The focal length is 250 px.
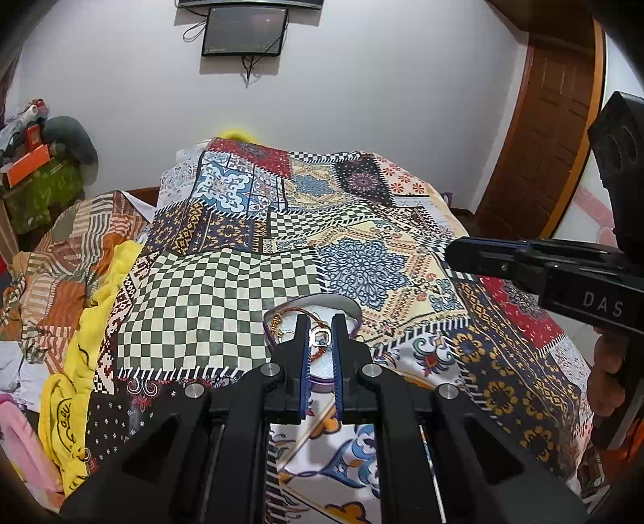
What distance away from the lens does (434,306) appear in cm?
26.5

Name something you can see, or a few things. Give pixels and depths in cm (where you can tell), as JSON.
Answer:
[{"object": "ring", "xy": [320, 335]}, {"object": "dish", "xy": [342, 304], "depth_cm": 26.2}]

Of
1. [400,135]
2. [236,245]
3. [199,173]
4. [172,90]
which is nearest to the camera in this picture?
[236,245]

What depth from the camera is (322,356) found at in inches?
8.61

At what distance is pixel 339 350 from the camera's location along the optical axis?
0.299 feet

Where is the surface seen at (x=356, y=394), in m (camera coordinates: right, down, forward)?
(0.011, 0.043, 0.070)

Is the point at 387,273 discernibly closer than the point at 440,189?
Yes

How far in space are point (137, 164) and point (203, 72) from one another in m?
0.636

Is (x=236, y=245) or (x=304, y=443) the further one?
(x=236, y=245)

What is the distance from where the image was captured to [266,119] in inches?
45.84

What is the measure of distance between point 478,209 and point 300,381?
7.839 ft

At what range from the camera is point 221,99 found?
1.011 meters

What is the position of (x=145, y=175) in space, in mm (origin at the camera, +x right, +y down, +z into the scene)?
(-1037, -493, 1117)

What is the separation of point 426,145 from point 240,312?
67.88 inches

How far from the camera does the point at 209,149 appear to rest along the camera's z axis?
52.8cm

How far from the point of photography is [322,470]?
14.5 centimetres

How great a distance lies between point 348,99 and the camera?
3.926 ft

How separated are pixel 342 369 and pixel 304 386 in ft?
0.048
